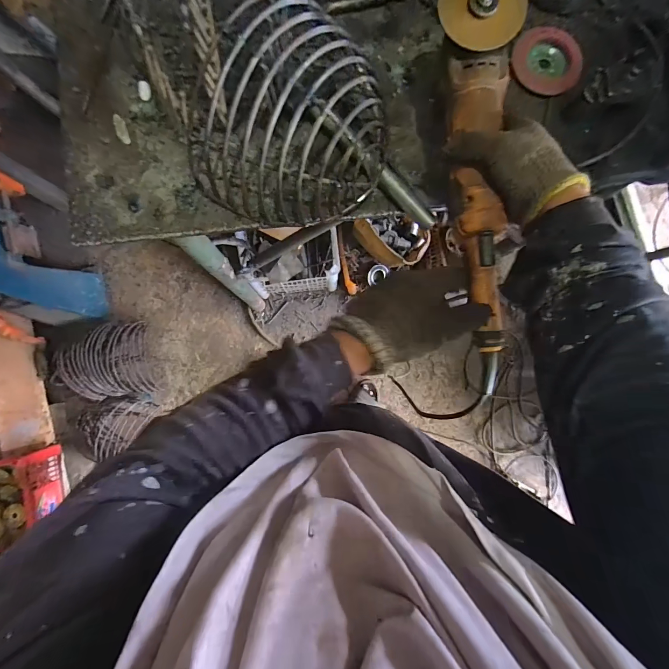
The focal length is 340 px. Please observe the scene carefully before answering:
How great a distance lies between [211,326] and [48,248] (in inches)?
26.46

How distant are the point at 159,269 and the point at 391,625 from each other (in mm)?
1396

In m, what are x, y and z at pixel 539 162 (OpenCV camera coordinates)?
(0.189, -0.158, 0.310)

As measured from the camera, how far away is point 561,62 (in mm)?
445

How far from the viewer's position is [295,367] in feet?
0.941

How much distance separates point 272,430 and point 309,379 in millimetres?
53

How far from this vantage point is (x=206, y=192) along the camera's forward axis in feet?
1.376

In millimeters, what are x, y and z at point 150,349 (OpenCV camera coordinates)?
(-692, 56, 1301)

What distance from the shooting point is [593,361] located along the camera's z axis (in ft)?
0.866

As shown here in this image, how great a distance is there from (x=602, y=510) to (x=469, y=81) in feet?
1.332

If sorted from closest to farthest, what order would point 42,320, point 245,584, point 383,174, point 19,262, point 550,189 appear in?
1. point 245,584
2. point 550,189
3. point 383,174
4. point 19,262
5. point 42,320

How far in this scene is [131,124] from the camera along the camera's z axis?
434 millimetres

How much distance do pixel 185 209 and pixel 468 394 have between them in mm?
1182

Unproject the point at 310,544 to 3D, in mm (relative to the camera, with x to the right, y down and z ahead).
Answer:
(-14, 127, 205)

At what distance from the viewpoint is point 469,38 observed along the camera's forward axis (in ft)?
1.103

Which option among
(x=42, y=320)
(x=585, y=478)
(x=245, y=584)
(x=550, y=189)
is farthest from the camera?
(x=42, y=320)

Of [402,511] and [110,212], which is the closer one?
[402,511]

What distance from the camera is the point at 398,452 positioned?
0.288 meters

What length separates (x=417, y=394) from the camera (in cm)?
131.3

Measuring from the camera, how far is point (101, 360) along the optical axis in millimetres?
1159

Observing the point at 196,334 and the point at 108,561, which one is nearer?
the point at 108,561

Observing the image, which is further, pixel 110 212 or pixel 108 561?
pixel 110 212

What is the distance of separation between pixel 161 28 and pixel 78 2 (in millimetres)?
94
